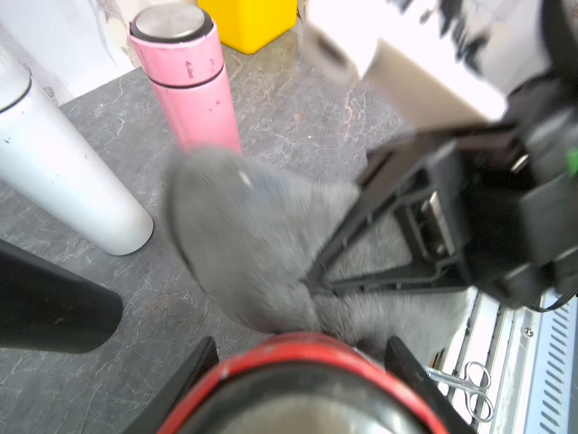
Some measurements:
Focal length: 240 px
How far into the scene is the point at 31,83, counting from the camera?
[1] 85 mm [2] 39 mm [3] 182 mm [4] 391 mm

3

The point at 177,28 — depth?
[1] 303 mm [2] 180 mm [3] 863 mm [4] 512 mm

2

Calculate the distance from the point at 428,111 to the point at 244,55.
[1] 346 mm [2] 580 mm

2

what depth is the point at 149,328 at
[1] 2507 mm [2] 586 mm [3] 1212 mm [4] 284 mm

4

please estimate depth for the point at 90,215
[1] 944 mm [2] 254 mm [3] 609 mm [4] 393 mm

2

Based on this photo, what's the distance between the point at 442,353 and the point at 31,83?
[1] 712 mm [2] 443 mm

2

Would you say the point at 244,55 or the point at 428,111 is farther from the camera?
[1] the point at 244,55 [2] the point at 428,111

1

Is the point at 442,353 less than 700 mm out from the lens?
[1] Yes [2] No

1

